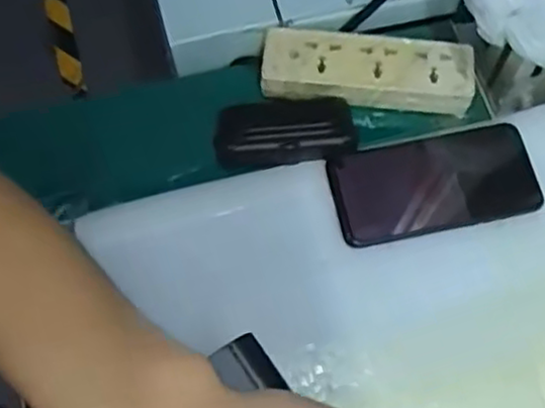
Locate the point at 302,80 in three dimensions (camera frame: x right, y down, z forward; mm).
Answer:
(24, -98, 569)

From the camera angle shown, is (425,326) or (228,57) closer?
(425,326)

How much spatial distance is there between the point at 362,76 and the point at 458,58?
80 millimetres

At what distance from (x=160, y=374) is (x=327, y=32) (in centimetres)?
38.4

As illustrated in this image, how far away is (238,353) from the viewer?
315mm

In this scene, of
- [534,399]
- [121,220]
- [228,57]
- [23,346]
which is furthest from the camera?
[228,57]

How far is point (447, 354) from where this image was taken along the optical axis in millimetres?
504

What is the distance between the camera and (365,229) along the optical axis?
53.3 centimetres

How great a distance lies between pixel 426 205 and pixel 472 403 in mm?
146

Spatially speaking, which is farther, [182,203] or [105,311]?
[182,203]

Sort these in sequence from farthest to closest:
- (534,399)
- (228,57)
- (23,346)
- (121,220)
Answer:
(228,57)
(121,220)
(534,399)
(23,346)

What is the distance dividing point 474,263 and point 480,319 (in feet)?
0.140

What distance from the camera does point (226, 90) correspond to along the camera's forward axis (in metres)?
0.585

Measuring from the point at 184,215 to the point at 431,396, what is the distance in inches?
8.69

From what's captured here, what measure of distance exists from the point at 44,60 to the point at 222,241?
133.2 cm

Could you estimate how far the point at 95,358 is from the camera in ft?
0.914

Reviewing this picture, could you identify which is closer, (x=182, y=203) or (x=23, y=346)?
(x=23, y=346)

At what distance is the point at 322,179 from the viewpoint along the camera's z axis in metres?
0.550

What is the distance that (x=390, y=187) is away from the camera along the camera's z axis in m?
0.541

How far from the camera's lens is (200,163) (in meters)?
0.565

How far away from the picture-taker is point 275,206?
1.769ft

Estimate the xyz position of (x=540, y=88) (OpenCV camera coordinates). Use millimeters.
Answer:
(213, -92, 561)

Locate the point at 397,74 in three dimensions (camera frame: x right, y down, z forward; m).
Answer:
(0.100, -0.104, 0.571)
